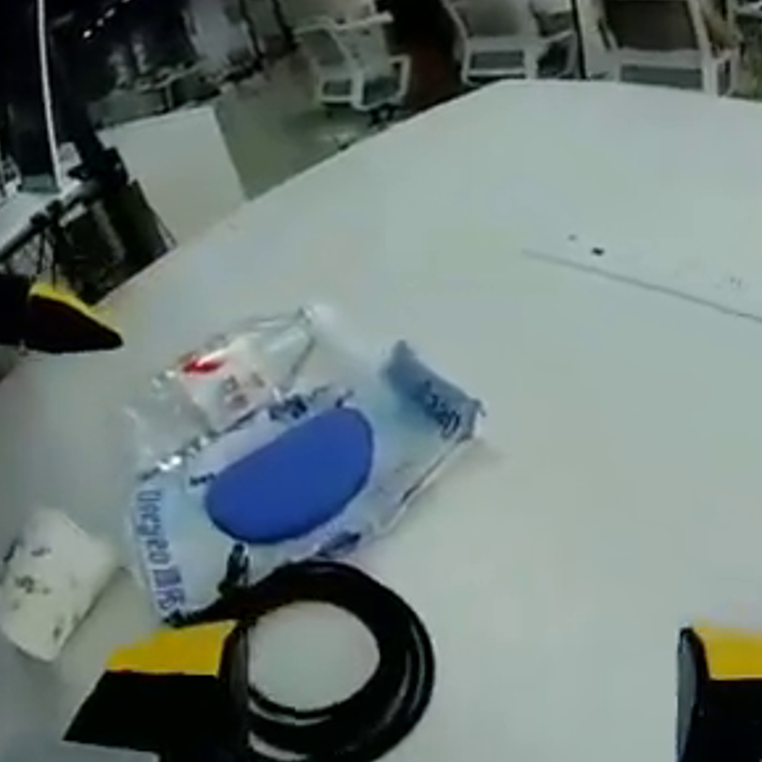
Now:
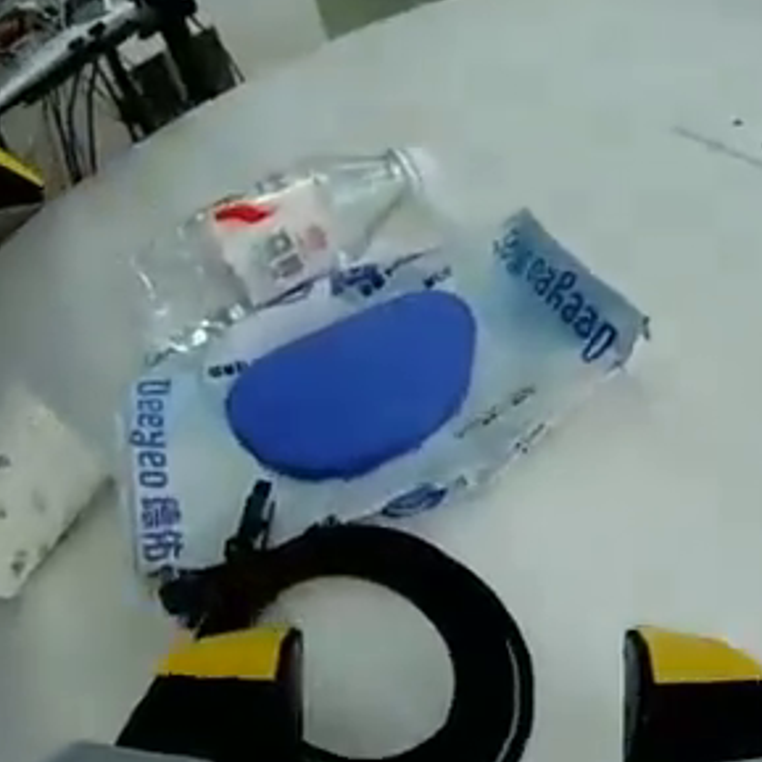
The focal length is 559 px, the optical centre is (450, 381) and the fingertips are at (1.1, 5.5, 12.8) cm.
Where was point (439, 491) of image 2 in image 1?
[355, 535]
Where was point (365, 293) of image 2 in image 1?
[294, 416]
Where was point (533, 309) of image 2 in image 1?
[409, 411]
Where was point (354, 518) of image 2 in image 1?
[302, 559]
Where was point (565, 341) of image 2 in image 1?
[430, 428]
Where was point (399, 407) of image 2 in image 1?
[324, 488]
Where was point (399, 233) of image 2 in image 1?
[315, 369]
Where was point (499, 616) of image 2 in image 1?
[404, 610]
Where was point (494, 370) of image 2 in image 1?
[386, 455]
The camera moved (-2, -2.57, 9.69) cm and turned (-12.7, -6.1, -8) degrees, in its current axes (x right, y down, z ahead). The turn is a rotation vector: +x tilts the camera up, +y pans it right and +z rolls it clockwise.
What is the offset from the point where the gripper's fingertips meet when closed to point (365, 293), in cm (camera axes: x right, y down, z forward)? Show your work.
In image 1: (294, 416)
Lens distortion: too large to triangulate
Depth by eye: about 25.5 cm
Right of the camera = (x - centre x) * depth / focal length = (365 - 450) * 25.5 / 559 = -3.9 cm
Down from the camera = (y - centre y) * depth / focal length = (293 - 381) * 25.5 / 559 = -4.0 cm
From the fingertips = (right, down, depth) - fingertips = (-3.9, -4.0, 25.5) - (1.1, 5.5, 12.8) = (-5.0, -9.5, 12.7) cm
Between the fingers? no
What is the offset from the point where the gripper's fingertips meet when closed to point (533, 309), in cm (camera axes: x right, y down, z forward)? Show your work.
In image 1: (409, 411)
Lens distortion: small
With the camera's turn undone = (409, 411) rotated by (12.7, 6.1, 8) degrees = (473, 285)
Parallax in x = 473 - 533 = -60 px
Pixels from centre = 473 - 450 = 23 px
Depth = (focal length * move right - pixels from centre * move ahead) / parallax = (559 * (-2) - 23 * 9.69) / (-60) = (-1118 - 222.87) / (-60) = -1340.87 / (-60) = 22.3 cm
Right of the camera = (x - centre x) * depth / focal length = (533 - 450) * 22.3 / 559 = 3.3 cm
Down from the camera = (y - centre y) * depth / focal length = (309 - 381) * 22.3 / 559 = -2.9 cm
From the fingertips = (right, down, depth) - fingertips = (3.3, -2.9, 22.3) - (1.1, 5.5, 12.8) = (2.2, -8.4, 9.5) cm
Between the fingers? no
